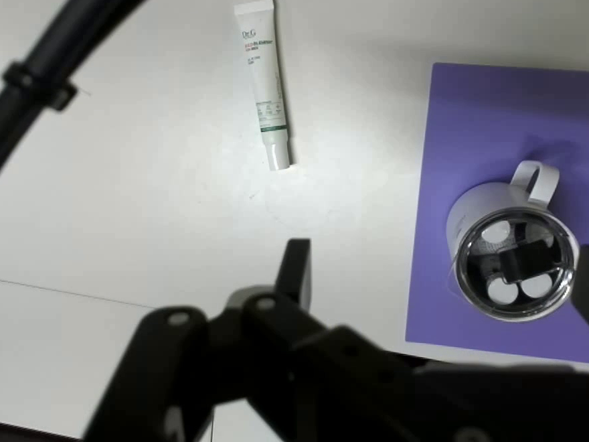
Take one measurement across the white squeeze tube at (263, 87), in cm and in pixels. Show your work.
Physical size ~ 14.3 cm
Edge pixels: (254, 2), (273, 170)
Size in pixels = sqrt((273 - 254)**2 + (170 - 2)**2) = 169 px
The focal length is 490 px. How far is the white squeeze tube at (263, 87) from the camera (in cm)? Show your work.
Depth = focal length * physical size / size in pixels = 490 * 14.3 / 169 = 41.5 cm
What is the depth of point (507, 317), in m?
0.355
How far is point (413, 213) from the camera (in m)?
0.443
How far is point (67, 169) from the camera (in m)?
0.473
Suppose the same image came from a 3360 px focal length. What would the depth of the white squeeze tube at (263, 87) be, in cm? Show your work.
Depth = focal length * physical size / size in pixels = 3360 * 14.3 / 169 = 284.3 cm
